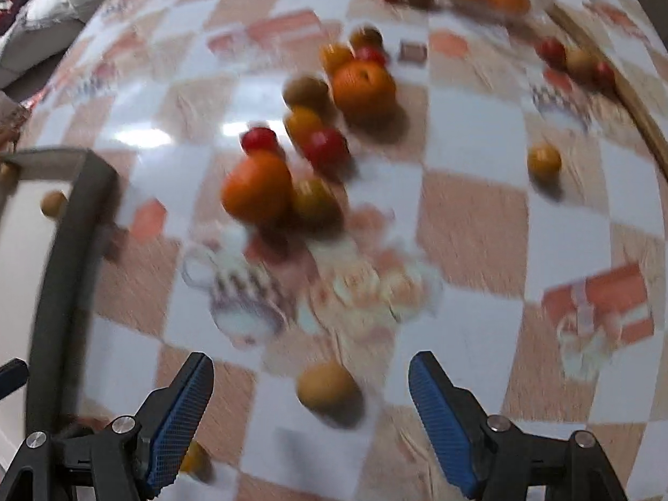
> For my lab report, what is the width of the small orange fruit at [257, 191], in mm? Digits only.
37
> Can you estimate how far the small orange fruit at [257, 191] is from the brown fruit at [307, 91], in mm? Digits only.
72
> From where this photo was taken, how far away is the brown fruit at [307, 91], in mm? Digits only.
170
